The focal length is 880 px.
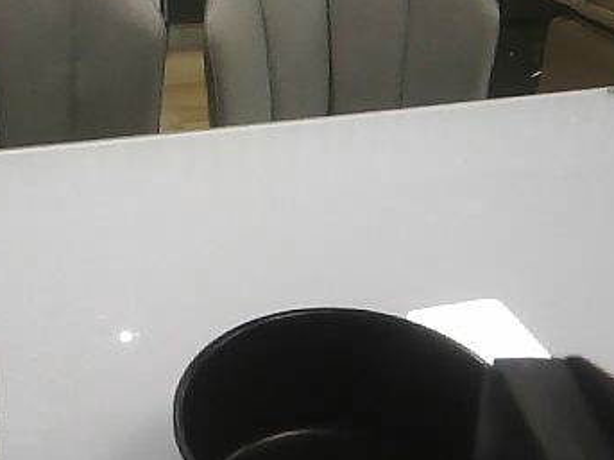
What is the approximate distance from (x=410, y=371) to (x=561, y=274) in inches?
10.83

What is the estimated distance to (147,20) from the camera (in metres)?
1.23

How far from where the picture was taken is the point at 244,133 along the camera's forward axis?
92.9 cm

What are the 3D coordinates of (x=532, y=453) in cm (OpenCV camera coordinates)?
(2.3, 2.3, 9.5)

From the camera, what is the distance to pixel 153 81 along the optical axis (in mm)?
1250

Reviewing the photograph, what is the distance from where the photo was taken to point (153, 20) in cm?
122.9

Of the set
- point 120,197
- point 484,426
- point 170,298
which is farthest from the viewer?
point 120,197

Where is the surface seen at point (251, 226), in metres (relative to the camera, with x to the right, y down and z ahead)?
(-0.048, -0.003, 0.758)

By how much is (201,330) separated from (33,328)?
0.390 ft

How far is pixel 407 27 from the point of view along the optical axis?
55.45 inches

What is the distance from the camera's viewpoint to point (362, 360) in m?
0.50

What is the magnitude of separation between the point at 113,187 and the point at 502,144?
0.41m

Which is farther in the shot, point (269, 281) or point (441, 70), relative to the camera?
point (441, 70)

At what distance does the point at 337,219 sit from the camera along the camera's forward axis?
0.78m

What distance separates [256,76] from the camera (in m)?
1.32

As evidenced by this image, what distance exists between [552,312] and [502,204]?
167 millimetres

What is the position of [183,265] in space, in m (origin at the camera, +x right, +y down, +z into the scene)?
(-0.099, 0.029, 0.696)

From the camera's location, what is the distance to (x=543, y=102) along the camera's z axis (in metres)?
1.04

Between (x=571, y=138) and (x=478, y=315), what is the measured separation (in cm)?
36.9

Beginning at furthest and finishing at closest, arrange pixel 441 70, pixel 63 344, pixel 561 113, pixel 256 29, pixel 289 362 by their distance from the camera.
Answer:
pixel 441 70 > pixel 256 29 > pixel 561 113 > pixel 63 344 > pixel 289 362

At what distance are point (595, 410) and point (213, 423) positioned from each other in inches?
15.76

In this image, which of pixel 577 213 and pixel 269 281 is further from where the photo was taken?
pixel 577 213

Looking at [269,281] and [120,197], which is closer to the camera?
[269,281]
